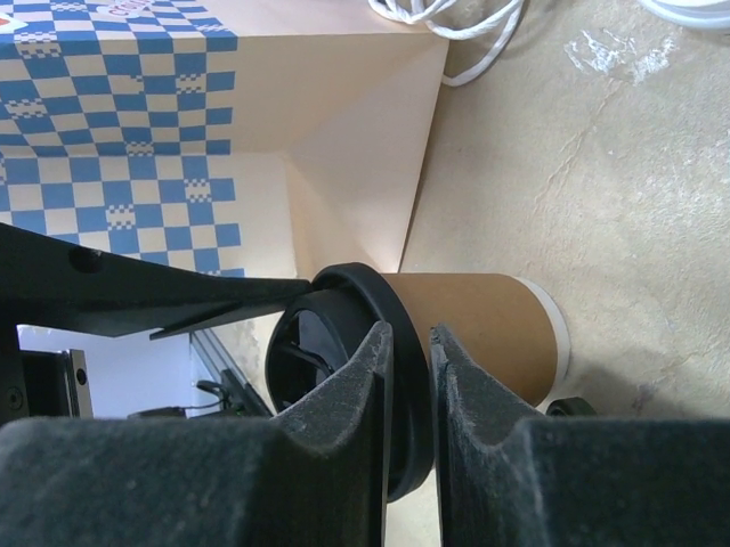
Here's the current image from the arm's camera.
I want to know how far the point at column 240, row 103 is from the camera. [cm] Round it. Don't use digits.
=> Twenty-three centimetres.
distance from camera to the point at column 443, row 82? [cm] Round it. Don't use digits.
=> Twenty-six centimetres.
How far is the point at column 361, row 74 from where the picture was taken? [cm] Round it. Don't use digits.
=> Twenty-four centimetres.
